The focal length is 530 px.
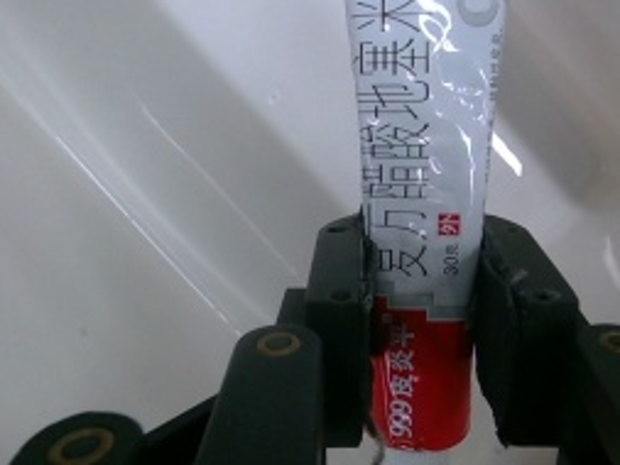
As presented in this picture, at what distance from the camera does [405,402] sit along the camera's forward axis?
0.098 meters

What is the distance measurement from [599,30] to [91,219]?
194 millimetres

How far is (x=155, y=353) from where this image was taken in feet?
0.719

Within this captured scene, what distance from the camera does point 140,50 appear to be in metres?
0.205

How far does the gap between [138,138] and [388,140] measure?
0.488 ft

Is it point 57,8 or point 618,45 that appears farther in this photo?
point 57,8

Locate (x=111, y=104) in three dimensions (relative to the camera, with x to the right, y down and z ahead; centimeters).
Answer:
(-7.4, -4.8, 21.0)

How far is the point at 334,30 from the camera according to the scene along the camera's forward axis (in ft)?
0.621

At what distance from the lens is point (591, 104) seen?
17.2cm

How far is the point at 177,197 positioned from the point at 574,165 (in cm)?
14.7

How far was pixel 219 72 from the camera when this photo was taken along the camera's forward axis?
20.0cm

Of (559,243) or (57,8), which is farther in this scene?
(57,8)

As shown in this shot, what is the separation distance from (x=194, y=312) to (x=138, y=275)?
26mm

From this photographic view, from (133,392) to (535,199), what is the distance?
0.537ft

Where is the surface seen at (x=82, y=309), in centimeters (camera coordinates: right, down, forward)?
(-8.5, 2.9, 21.3)

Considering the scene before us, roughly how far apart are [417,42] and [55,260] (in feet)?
0.599

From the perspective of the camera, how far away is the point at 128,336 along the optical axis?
0.715ft

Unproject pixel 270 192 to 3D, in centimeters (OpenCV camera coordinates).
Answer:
(-1.4, -1.5, 20.3)

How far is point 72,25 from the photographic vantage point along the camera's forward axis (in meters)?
0.209

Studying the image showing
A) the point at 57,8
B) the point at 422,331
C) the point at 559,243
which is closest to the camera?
the point at 422,331

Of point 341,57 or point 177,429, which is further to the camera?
point 341,57

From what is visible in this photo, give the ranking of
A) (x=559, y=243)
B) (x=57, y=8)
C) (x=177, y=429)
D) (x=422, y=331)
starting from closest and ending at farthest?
(x=177, y=429), (x=422, y=331), (x=559, y=243), (x=57, y=8)

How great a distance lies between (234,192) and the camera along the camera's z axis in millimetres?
206
